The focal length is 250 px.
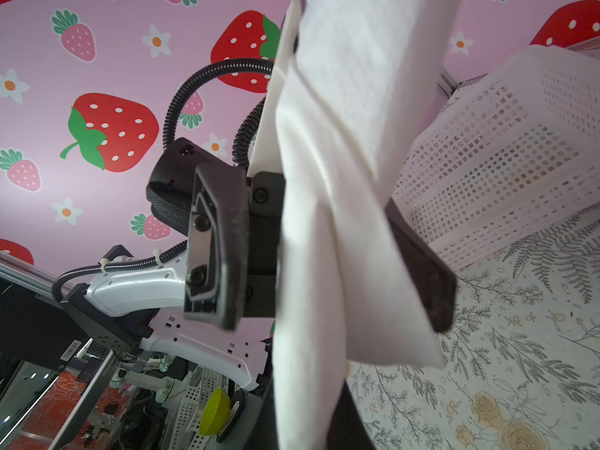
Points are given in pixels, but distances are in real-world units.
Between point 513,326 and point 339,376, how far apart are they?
0.343 meters

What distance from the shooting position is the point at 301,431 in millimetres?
61

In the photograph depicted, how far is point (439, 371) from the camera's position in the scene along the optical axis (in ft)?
1.125

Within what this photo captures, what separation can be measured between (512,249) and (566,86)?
21.2 centimetres

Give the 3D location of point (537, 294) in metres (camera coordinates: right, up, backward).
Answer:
(0.283, -0.077, -0.291)

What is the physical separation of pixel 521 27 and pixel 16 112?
3.528ft

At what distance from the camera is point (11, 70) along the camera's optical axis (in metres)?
0.551

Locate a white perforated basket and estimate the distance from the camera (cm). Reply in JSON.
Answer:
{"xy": [518, 156], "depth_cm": 40.5}

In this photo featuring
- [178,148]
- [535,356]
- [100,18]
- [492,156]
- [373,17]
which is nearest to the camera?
[373,17]

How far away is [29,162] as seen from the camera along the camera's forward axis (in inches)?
23.50

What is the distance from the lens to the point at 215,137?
651 mm

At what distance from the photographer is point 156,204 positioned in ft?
0.686

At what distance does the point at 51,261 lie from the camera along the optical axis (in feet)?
2.153

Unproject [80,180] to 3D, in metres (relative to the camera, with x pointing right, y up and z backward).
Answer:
(-0.525, 0.101, -0.622)

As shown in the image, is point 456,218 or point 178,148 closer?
point 178,148

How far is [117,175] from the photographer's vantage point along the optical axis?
0.633 m

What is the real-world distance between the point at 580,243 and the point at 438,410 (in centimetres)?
25.4

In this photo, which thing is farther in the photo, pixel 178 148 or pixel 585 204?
pixel 585 204
